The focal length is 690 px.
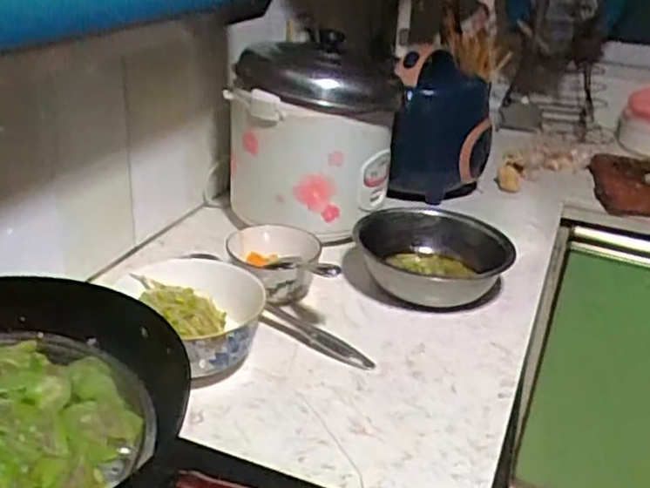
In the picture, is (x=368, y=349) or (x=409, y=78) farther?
(x=409, y=78)

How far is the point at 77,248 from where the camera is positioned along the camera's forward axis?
93.7 centimetres

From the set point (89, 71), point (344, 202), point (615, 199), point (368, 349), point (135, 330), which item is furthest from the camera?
point (615, 199)

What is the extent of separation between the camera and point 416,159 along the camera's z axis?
1236 millimetres

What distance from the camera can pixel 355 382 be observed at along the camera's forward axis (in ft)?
2.604

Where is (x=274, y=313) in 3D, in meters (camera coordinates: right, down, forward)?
(-0.065, 0.089, 0.889)

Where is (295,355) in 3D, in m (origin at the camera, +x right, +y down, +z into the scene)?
(-0.035, 0.134, 0.830)

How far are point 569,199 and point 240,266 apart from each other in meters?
0.770

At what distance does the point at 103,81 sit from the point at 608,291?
102.3cm

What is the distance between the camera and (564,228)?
52.72 inches

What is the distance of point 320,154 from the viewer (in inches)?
39.42

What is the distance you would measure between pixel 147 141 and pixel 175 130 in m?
0.049

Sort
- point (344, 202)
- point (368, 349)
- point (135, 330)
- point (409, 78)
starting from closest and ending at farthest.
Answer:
point (135, 330)
point (368, 349)
point (344, 202)
point (409, 78)

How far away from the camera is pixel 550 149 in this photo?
1585 millimetres

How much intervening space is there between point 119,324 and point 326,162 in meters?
0.474

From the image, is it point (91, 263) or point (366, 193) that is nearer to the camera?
point (91, 263)

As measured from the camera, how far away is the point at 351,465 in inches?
26.63

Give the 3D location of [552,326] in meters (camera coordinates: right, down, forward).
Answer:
(0.473, 0.171, 1.439)

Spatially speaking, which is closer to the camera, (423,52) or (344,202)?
(344,202)

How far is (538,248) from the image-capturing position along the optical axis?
1196 mm

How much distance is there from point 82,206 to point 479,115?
855 millimetres

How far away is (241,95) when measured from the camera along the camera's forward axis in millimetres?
1054

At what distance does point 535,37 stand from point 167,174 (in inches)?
40.60
